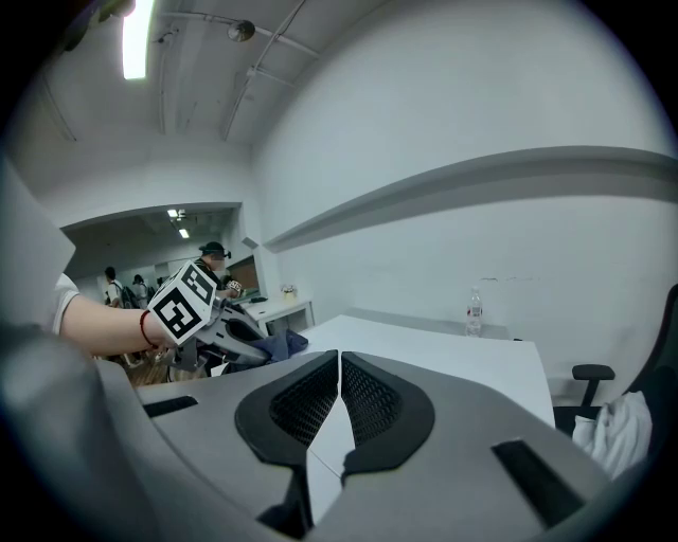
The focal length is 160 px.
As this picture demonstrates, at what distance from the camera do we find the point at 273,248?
199.7cm

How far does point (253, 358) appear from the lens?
0.216 meters

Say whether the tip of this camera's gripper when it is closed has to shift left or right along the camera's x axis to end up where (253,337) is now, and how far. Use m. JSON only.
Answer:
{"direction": "left", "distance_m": 0.146}

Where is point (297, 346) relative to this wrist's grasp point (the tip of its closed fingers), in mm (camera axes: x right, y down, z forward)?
(-72, 81, 166)

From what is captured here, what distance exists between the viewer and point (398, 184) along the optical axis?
70.7 cm

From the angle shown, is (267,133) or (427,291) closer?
(427,291)

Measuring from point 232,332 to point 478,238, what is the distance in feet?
3.039

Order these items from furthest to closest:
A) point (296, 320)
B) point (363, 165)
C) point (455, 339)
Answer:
point (296, 320) → point (363, 165) → point (455, 339)

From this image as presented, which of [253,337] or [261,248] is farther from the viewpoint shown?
[261,248]

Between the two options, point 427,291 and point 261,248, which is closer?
point 427,291

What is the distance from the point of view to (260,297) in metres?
1.811

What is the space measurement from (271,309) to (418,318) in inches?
50.37

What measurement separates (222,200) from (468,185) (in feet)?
8.045

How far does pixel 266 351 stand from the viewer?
0.775ft

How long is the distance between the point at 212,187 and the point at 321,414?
2.530 m

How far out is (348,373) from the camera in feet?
0.302

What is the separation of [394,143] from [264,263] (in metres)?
1.912

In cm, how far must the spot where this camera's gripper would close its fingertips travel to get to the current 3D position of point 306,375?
3.4

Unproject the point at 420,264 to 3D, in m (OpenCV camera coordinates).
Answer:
(0.430, -0.051, 0.815)

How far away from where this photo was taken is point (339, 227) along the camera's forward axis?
1163 millimetres

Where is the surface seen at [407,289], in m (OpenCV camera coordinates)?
(0.390, 0.094, 0.894)

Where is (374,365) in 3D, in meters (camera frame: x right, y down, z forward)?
(0.019, 0.052, 0.083)

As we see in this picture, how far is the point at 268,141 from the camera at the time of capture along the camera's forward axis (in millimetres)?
1502

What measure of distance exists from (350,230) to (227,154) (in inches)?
88.47

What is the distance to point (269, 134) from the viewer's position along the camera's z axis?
1.474 m

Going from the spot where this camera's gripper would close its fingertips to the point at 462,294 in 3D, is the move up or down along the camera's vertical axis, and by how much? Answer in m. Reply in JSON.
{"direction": "down", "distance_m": 0.053}

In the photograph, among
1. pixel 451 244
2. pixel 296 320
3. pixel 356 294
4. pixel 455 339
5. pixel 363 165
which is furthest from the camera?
pixel 296 320
